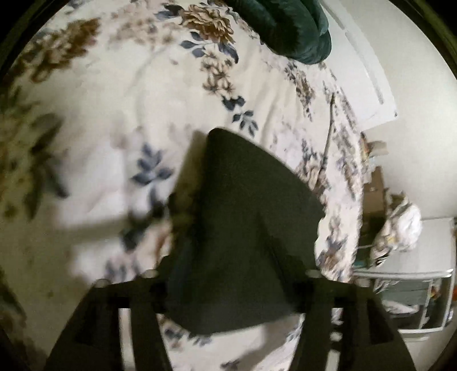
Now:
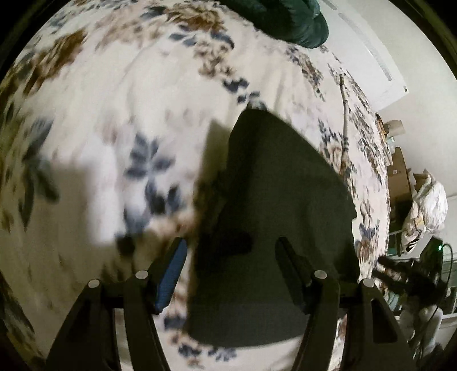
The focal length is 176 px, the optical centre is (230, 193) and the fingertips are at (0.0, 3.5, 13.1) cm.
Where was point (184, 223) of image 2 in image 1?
[178, 226]
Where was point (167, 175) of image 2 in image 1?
[167, 184]
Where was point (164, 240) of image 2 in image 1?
[160, 240]
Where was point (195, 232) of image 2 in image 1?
[186, 234]
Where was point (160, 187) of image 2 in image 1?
[161, 193]
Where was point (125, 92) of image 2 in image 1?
[134, 98]
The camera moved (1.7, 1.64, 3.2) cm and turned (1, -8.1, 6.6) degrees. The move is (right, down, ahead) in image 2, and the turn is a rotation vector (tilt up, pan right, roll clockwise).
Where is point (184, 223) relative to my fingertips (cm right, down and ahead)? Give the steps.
In image 1: (178, 226)
Lens distortion: small
Without the rotation = (178, 226) rotated by (-1, 8.1, -6.6) degrees = (208, 232)
Disparity in x = 208 − 184 = 24 px
Pixels from centre = 208 − 230 = -22 px
Depth = (focal length × move right − pixels from centre × move ahead) ÷ disparity = (176 × 1.7 − (-22) × 3.2) ÷ 24 = (299.2 − (-70.4)) ÷ 24 = 369.6 ÷ 24 = 15.4 cm
Right of the camera = (x − centre x) × depth ÷ focal length = (184 − 230) × 15.4 ÷ 176 = -4.0 cm
Down from the camera = (y − centre y) × depth ÷ focal length = (223 − 193) × 15.4 ÷ 176 = 2.6 cm
From the fingertips = (right, down, depth) − fingertips = (-4.0, 2.6, 15.4) − (0.0, 3.5, 13.1) = (-4.0, -0.9, 2.3) cm
Between the fingers? no
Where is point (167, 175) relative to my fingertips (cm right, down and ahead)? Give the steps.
In image 1: (167, 184)
Lens distortion: small
Without the rotation = (167, 184) rotated by (-1, 8.1, -6.6) degrees = (193, 193)
Disparity in x = 193 − 167 = 26 px
Pixels from centre = 193 − 230 = -37 px
Depth = (focal length × move right − pixels from centre × move ahead) ÷ disparity = (176 × 1.7 − (-37) × 3.2) ÷ 26 = (299.2 − (-118.4)) ÷ 26 = 417.6 ÷ 26 = 16.1 cm
Right of the camera ≈ -6.0 cm
Down from the camera ≈ -1.7 cm
From the fingertips = (right, down, depth) − fingertips = (-6.0, -1.7, 16.1) − (0.0, 3.5, 13.1) = (-6.0, -5.2, 3.0) cm
Between the fingers? no
